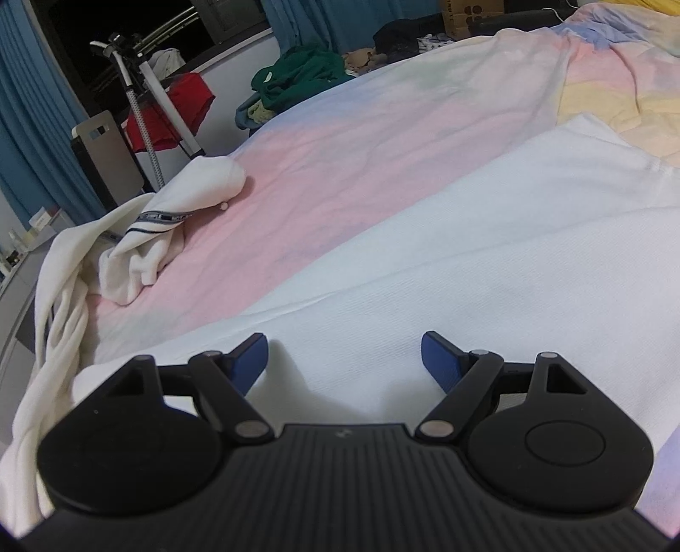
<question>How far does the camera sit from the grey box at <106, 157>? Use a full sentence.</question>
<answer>From where the picture was taken, the grey box at <106, 157> is about 83.8 cm away.</answer>
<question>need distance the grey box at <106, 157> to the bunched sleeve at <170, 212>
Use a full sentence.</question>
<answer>In the real scene, the grey box at <106, 157> and the bunched sleeve at <170, 212> are separated by 85.9 cm, point to point.</answer>
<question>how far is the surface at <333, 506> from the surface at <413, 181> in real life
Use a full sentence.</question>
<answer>The direct distance between the surface at <413, 181> and the surface at <333, 506> works out to 29.3 cm.</answer>
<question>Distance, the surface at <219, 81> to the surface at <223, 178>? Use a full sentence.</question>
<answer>The vector from the surface at <219, 81> to the surface at <223, 178> has a length of 148.8 cm.</answer>
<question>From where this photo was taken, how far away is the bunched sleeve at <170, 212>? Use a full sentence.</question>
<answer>The estimated depth of the bunched sleeve at <170, 212> from the camera is 34.8 cm.</answer>
